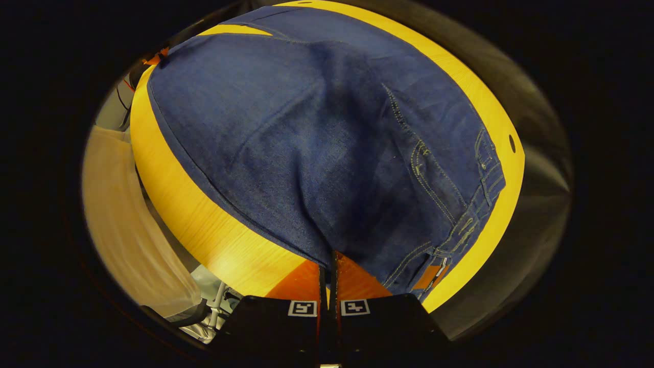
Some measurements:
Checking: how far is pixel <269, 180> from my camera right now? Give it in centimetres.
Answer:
12.3 cm
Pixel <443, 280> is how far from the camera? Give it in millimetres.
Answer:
165 mm
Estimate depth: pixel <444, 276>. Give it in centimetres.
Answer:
15.7 cm
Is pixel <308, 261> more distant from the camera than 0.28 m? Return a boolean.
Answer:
False
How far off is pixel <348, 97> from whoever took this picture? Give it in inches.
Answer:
5.1 in
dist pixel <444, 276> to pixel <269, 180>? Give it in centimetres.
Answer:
26.5 cm
